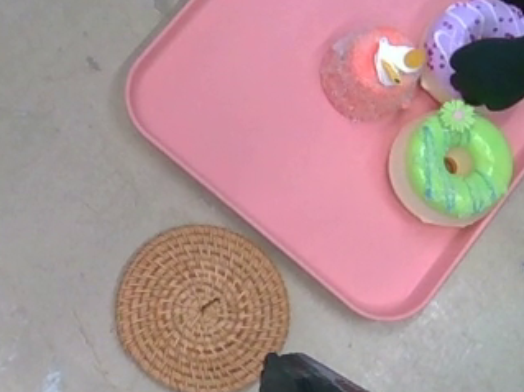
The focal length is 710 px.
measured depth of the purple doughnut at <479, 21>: 45 cm
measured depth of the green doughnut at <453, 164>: 44 cm
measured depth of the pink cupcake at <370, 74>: 43 cm
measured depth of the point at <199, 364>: 40 cm
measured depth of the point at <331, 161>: 45 cm
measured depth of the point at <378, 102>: 44 cm
